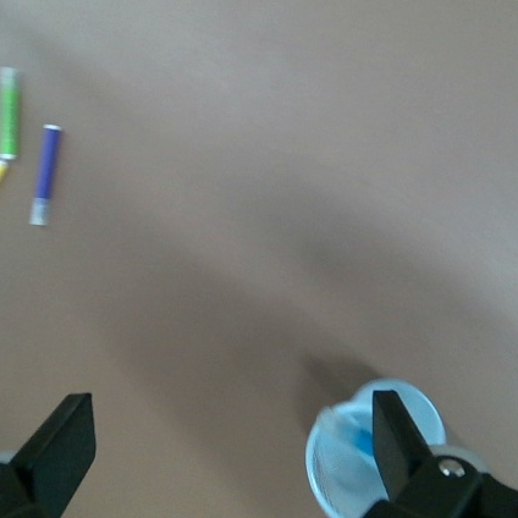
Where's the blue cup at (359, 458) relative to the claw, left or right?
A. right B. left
A.
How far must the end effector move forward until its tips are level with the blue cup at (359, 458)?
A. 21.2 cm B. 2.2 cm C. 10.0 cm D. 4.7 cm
A.
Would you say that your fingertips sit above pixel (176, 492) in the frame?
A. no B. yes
B.
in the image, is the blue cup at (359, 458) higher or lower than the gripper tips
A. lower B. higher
A.
